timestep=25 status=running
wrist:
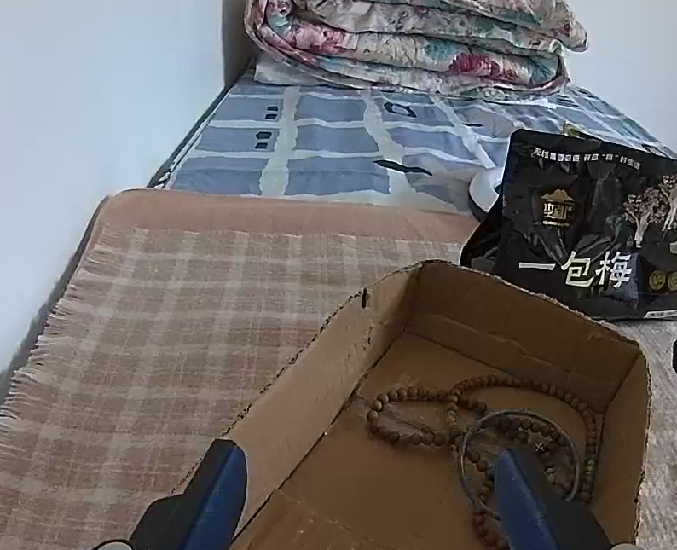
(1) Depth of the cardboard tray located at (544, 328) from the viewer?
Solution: 32.2 cm.
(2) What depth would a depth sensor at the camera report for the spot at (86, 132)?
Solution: 44.3 cm.
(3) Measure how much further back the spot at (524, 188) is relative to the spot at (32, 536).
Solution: 14.3 cm.
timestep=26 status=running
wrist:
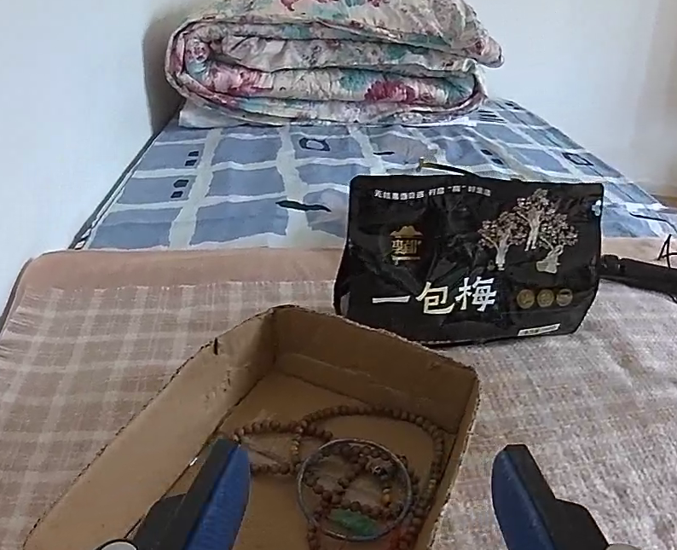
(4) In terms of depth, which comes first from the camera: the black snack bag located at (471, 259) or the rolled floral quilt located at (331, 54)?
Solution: The black snack bag.
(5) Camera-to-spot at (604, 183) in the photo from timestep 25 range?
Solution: 36.1 cm.
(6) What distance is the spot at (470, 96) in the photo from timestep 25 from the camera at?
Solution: 110.6 cm.
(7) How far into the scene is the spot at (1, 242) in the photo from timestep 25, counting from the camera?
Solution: 31.5 cm.
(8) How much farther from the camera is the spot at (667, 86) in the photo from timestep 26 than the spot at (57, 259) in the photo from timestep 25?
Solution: 123.9 cm.
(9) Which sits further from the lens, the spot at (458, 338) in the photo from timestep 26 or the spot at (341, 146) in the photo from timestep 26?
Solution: The spot at (341, 146) in the photo from timestep 26.
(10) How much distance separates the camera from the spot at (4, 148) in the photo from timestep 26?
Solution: 46.7 cm.
